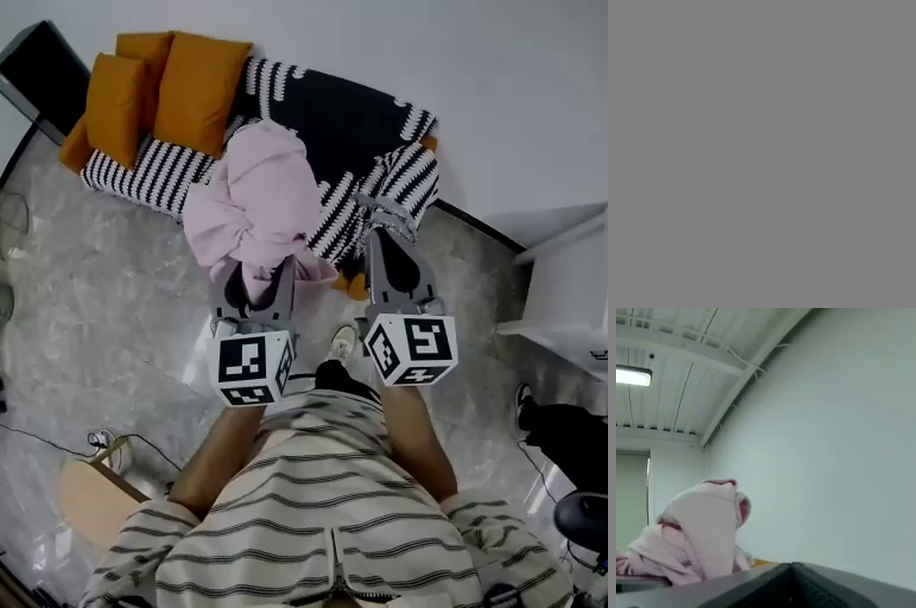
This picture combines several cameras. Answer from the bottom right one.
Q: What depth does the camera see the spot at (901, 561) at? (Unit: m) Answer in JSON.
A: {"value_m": 0.52}
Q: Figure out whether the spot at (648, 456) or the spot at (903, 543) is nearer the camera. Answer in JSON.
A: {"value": "spot at (903, 543)"}
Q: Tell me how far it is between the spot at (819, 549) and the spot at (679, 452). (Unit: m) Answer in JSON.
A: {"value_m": 2.87}
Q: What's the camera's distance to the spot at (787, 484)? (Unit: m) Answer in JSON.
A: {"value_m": 1.25}
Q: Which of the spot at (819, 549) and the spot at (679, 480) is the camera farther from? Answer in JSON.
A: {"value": "spot at (679, 480)"}
